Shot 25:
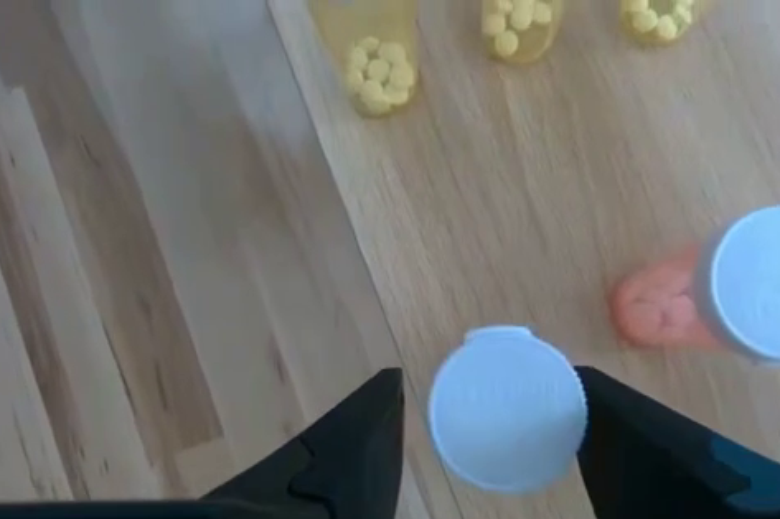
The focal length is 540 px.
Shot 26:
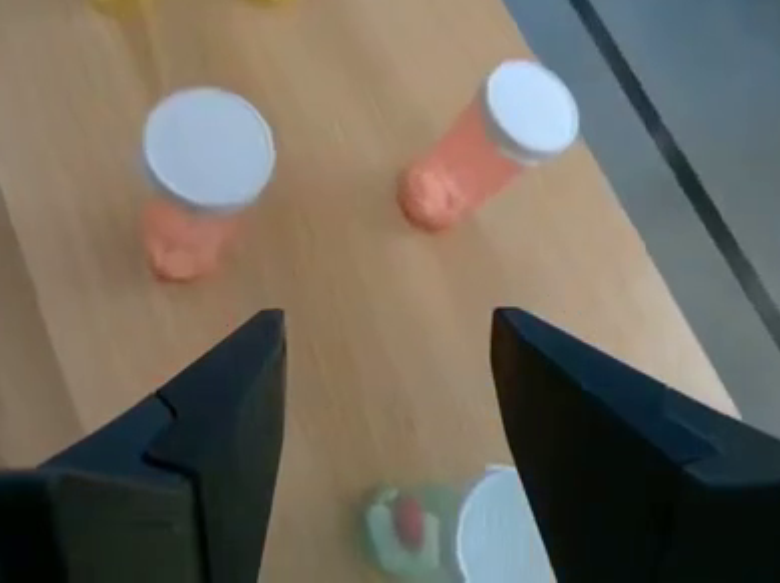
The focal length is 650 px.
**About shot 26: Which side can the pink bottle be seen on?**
Right

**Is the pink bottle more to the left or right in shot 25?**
Right

